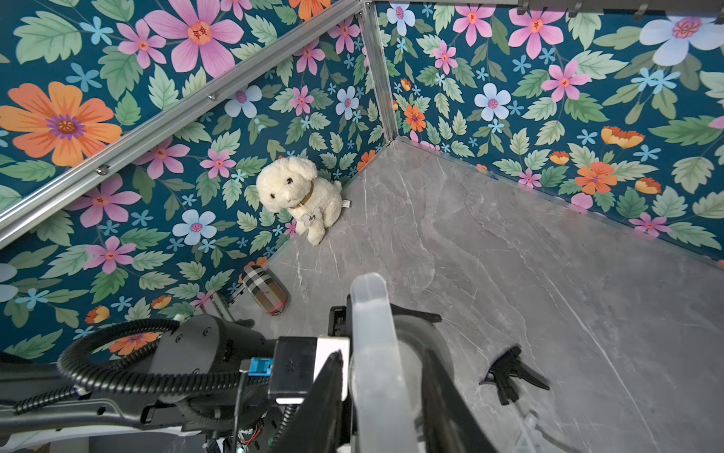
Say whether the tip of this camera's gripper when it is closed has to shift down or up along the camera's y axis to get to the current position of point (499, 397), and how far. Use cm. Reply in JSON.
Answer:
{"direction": "down", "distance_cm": 23.5}

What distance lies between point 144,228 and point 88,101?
9.02 inches

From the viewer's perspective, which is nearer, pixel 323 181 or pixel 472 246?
pixel 472 246

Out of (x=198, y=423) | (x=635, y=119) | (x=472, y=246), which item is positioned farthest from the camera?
(x=472, y=246)

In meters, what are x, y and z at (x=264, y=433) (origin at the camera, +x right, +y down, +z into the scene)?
(-0.209, 0.379, 0.485)

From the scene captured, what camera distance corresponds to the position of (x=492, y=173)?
0.715m

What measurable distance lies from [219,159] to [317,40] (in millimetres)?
349

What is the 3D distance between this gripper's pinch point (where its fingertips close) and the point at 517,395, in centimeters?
47.0

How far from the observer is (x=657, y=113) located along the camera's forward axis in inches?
16.22

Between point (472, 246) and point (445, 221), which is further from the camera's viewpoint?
point (445, 221)

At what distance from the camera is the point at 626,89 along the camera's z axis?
421mm

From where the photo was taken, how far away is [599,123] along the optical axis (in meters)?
0.477

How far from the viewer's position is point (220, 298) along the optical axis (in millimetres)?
697

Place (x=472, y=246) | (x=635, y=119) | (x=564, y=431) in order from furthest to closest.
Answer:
(x=472, y=246), (x=635, y=119), (x=564, y=431)

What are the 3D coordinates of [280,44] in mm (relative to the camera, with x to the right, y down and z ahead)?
(-197, -348, 538)

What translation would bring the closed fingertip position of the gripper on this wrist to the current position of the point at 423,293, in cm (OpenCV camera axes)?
(11.3, 10.1, 47.9)

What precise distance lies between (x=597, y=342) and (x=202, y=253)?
858 millimetres

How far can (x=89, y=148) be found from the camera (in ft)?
1.371

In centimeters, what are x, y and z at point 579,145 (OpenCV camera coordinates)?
(42.4, -14.5, 52.3)

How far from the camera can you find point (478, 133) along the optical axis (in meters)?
0.674

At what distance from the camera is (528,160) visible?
2.053 feet

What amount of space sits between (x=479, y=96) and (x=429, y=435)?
2.207 ft

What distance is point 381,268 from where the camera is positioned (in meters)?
0.629

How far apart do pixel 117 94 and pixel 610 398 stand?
0.924m

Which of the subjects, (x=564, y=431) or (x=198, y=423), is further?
(x=564, y=431)

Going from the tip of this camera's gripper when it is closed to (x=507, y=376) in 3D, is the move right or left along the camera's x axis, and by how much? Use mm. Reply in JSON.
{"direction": "right", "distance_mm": 233}

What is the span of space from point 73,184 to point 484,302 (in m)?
0.755
